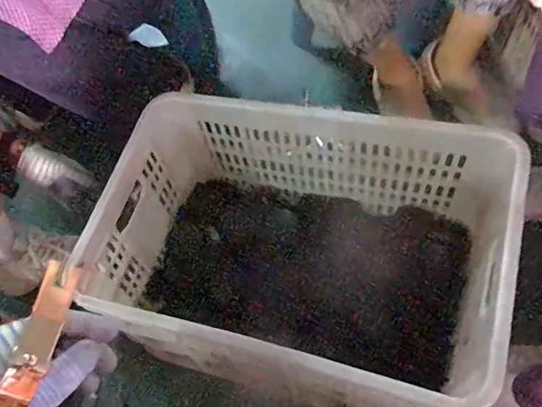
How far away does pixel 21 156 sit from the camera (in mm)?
843

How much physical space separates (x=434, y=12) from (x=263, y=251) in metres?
0.565

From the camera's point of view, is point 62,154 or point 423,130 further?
point 62,154

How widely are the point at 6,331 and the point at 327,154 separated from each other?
0.557m

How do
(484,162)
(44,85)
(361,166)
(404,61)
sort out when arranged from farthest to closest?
(404,61), (44,85), (361,166), (484,162)

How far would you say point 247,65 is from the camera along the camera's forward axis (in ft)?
4.093

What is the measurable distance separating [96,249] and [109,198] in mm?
75

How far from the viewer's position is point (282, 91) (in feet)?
3.922

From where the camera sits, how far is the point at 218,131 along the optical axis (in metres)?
0.785

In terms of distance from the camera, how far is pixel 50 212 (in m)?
0.886

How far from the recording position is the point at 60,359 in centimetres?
28.9

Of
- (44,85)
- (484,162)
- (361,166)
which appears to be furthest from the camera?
(44,85)

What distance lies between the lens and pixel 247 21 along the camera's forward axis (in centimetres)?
119.2

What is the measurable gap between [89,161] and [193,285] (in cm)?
33.8

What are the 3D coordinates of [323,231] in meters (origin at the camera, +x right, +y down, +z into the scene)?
(0.094, 0.053, 0.873)

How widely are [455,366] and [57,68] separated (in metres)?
0.803

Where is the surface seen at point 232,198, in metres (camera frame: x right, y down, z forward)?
(-0.070, -0.007, 0.861)

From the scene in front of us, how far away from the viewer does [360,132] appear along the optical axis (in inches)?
27.87

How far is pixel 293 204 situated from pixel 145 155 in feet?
0.909

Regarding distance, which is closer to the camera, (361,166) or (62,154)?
(361,166)

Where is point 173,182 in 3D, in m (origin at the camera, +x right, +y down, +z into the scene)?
(-0.169, -0.034, 0.820)

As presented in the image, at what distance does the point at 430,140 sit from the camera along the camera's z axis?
68.3 cm

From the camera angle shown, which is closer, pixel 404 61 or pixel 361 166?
pixel 361 166
